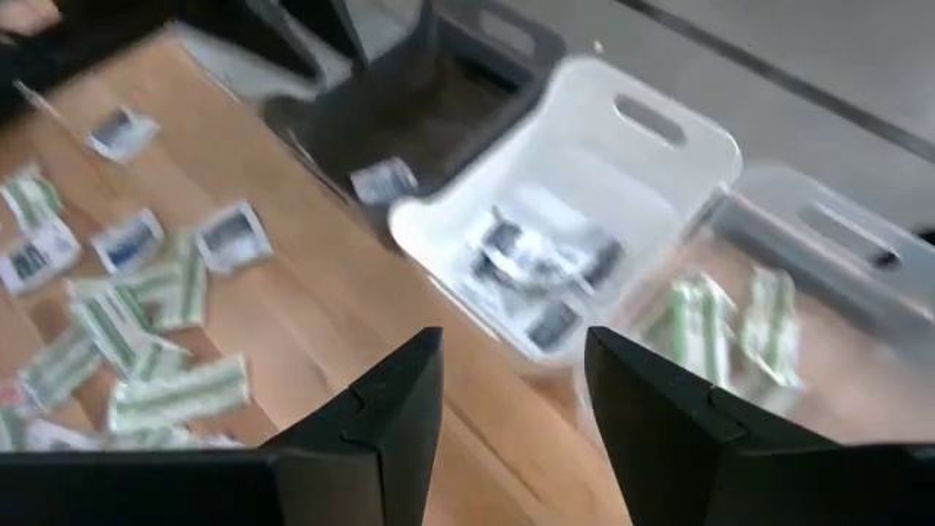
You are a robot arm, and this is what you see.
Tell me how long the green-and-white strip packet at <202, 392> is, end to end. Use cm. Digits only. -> 9.0
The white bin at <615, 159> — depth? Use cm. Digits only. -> 37.1
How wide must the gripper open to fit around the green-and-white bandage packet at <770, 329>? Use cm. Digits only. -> 3.8
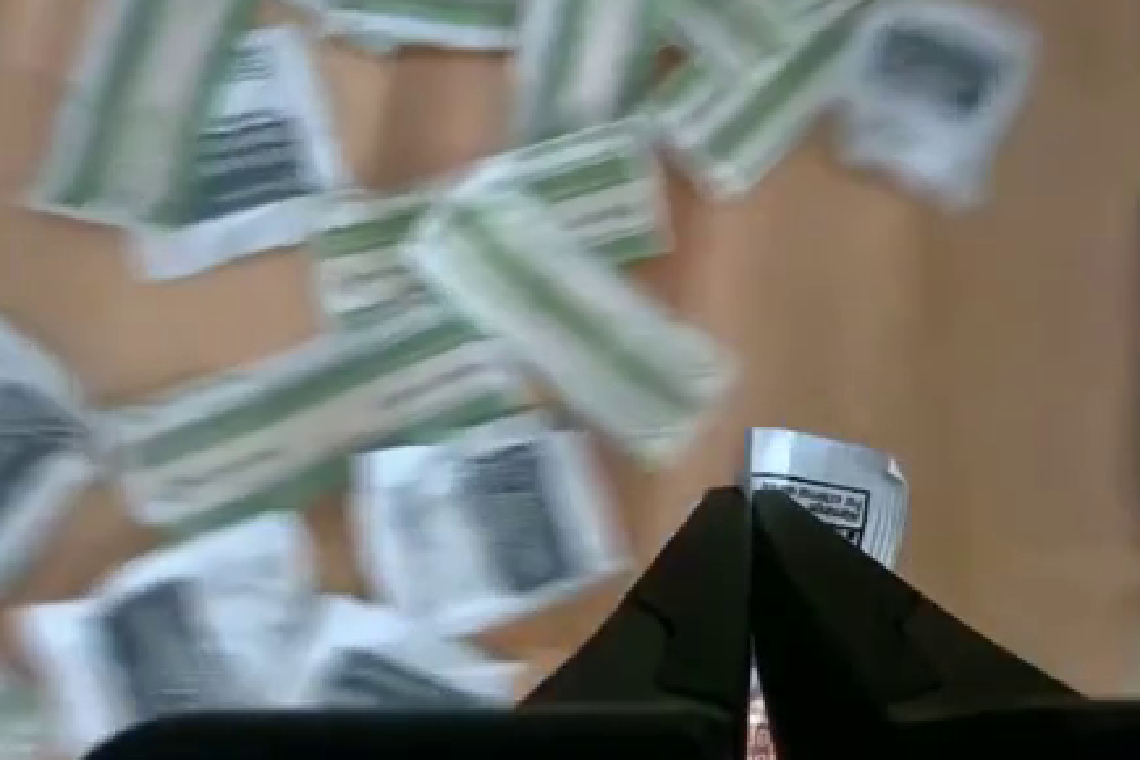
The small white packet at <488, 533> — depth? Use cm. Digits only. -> 20.3
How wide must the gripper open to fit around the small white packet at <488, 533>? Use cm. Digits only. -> 6.0
